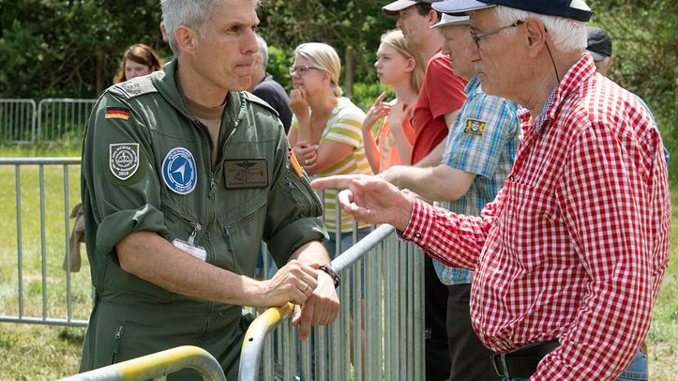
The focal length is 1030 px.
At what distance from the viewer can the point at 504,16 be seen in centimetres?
248

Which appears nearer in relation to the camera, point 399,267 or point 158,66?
point 399,267

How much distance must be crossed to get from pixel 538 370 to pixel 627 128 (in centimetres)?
56

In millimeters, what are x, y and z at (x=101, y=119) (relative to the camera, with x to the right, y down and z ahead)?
(-654, -195, 2839)

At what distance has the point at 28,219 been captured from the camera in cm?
1194

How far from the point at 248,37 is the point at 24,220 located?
9.40 metres

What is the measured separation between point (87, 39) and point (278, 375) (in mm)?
22199

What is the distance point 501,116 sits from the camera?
12.1ft

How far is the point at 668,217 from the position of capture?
7.89ft

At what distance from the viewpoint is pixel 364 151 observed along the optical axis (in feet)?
20.0

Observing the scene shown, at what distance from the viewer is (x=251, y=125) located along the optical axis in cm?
316

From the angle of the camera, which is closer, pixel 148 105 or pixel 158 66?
pixel 148 105

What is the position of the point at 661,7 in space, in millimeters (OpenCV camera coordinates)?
(4781, -2717, 15220)

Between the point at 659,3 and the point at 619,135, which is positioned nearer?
the point at 619,135

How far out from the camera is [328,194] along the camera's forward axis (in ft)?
19.6

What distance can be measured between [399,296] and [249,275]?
908 mm

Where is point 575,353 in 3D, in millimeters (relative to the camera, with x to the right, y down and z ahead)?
(505, 348, 2203)

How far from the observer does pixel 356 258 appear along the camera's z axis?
3.24 m

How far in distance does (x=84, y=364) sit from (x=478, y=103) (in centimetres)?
164

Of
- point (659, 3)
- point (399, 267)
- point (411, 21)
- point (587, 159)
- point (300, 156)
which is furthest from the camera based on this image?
point (659, 3)

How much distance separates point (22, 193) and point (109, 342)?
11.7 m

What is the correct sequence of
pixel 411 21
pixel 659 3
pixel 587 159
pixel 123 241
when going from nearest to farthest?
1. pixel 587 159
2. pixel 123 241
3. pixel 411 21
4. pixel 659 3

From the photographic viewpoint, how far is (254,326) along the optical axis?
2.34 metres
